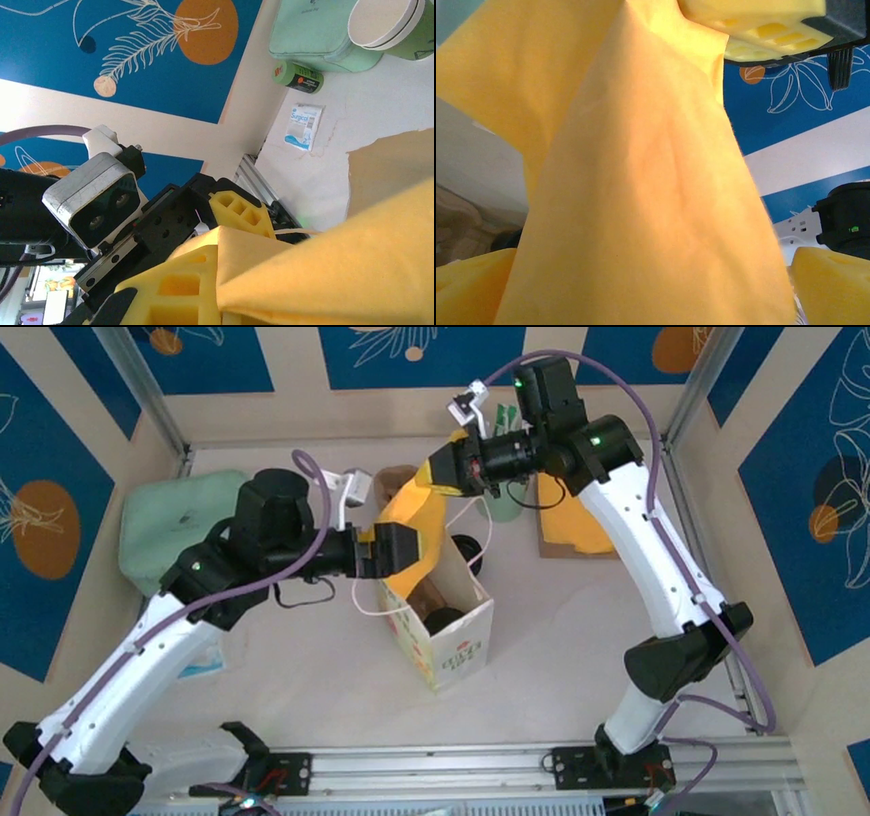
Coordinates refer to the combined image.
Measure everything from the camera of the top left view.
Report the depth value at the white sachet seen at [303, 127]. Round it.
Answer:
62 centimeters.
Report the point-to-point distance between the white sachet seen at [303, 127] and the mint-green pouch seen at [315, 40]. Round it.
Answer:
19 centimeters.
Please, the length of the small green can seen at [299, 74]? Round it.
Answer:
12 centimeters.
